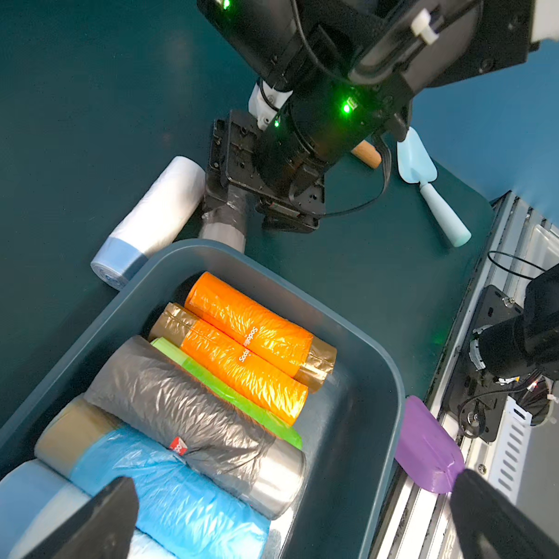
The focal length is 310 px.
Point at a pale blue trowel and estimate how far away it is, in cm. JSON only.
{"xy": [413, 160], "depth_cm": 49.2}
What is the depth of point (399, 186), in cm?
48.5
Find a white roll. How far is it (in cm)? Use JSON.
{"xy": [162, 212], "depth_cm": 31.1}
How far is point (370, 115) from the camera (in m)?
0.19
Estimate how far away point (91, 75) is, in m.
0.39
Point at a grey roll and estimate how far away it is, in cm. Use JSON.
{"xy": [143, 389], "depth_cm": 20.0}
